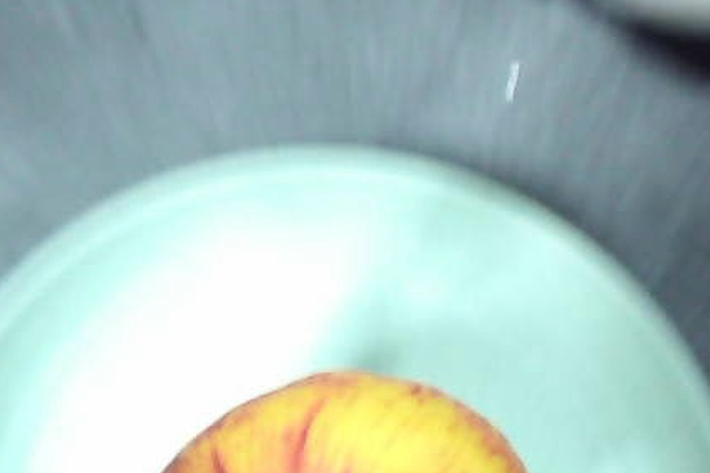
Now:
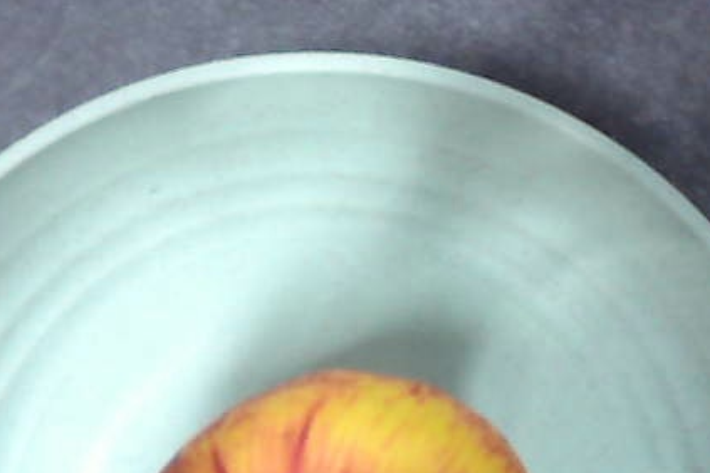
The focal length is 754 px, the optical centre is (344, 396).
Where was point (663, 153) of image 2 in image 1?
[583, 219]
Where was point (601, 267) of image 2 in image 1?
[536, 309]
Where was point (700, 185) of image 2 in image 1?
[614, 243]
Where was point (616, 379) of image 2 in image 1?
[555, 398]
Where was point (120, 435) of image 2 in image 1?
[156, 453]
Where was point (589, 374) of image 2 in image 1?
[534, 395]
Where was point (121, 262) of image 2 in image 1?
[158, 315]
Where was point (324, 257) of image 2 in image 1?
[318, 307]
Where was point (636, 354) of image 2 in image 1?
[570, 378]
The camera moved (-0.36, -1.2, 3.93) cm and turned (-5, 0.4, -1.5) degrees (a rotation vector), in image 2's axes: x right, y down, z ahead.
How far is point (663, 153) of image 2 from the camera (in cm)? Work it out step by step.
Same point in image 1: (583, 219)
Lens distortion: small
Corrected for the turn = (583, 219) rotated by (5, -0.4, 1.5) degrees = (589, 155)
Shift in x = 589 - 663 = -74 px
Pixels from centre = 589 - 344 = 245 px
Depth = (focal length · move right - pixels from centre · move ahead) / shift = (754 · (-0.36) - 245 · 3.93) / (-74) = (-271.44 - 962.85) / (-74) = -1234.29 / (-74) = 16.7 cm
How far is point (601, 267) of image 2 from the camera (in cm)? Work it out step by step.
Same point in image 1: (536, 309)
Lens distortion: small
Corrected for the turn = (536, 309) rotated by (5, -0.4, 1.5) degrees = (536, 247)
Shift in x = 536 - 601 = -65 px
Pixels from centre = 536 - 344 = 192 px
Depth = (focal length · move right - pixels from centre · move ahead) / shift = (754 · (-0.36) - 192 · 3.93) / (-65) = (-271.44 - 754.56) / (-65) = -1026 / (-65) = 15.8 cm
